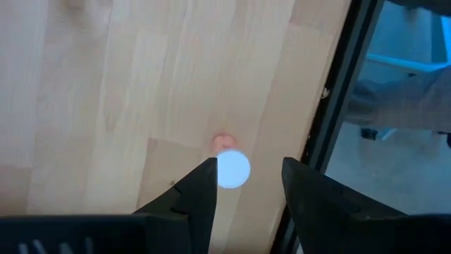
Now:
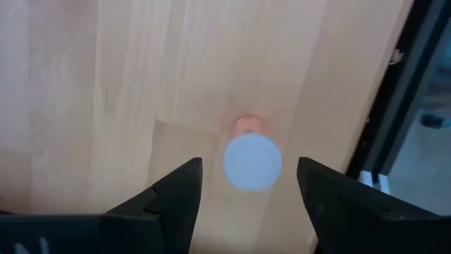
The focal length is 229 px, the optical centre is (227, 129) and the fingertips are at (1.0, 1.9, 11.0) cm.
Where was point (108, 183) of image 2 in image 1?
[104, 191]
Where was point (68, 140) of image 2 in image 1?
[69, 155]
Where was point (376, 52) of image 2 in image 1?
[312, 86]
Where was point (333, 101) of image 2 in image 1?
[284, 123]
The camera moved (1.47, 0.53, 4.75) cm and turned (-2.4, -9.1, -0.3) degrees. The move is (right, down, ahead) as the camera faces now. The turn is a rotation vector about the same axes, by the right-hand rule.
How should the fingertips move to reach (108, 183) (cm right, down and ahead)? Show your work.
In image 1: (104, 191)
Lens distortion: small
Corrected for the turn = (104, 191) rotated by (2.4, 9.1, 0.3) degrees = (148, 177)
Disparity in x = 148 - 108 = 40 px
Pixels from centre = 148 - 227 = -79 px
Depth = (focal length * move right - pixels from centre * move ahead) / disparity = (229 * 1.47 - (-79) * 4.75) / 40 = (336.63 - (-375.25)) / 40 = 711.88 / 40 = 17.8 cm
Right of the camera = (x - centre x) * depth / focal length = (108 - 227) * 17.8 / 229 = -9.2 cm
Down from the camera = (y - centre y) * depth / focal length = (183 - 129) * 17.8 / 229 = 4.2 cm
From the fingertips = (right, down, depth) - fingertips = (-9.2, 4.2, 17.8) - (1.0, 1.9, 11.0) = (-10.2, 2.3, 6.8) cm
If I closed now, would that point be between the fingertips? no
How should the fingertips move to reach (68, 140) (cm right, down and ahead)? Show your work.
In image 1: (69, 155)
Lens distortion: small
Corrected for the turn = (69, 155) rotated by (2.4, 9.1, 0.3) degrees = (118, 143)
Disparity in x = 118 - 68 = 50 px
Pixels from centre = 118 - 227 = -109 px
Depth = (focal length * move right - pixels from centre * move ahead) / disparity = (229 * 1.47 - (-109) * 4.75) / 50 = (336.63 - (-517.75)) / 50 = 854.38 / 50 = 17.1 cm
Right of the camera = (x - centre x) * depth / focal length = (68 - 227) * 17.1 / 229 = -11.9 cm
Down from the camera = (y - centre y) * depth / focal length = (140 - 129) * 17.1 / 229 = 0.8 cm
From the fingertips = (right, down, depth) - fingertips = (-11.9, 0.8, 17.1) - (1.0, 1.9, 11.0) = (-12.9, -1.1, 6.1) cm
If I closed now, would that point be between the fingertips? no
